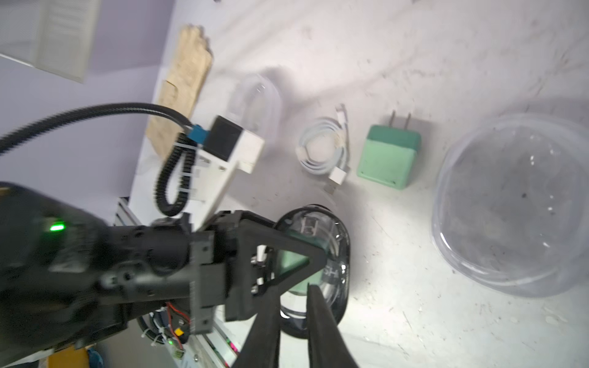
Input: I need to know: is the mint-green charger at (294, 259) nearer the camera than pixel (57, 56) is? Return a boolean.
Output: true
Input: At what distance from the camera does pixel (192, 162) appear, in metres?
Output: 0.181 metres.
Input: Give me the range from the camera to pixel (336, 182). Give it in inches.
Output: It's roughly 8.3 inches from the lens.
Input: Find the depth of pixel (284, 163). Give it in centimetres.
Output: Its depth is about 26.5 centimetres.
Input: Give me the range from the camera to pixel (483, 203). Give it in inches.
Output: 6.2 inches.
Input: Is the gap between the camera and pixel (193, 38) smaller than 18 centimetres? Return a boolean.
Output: false
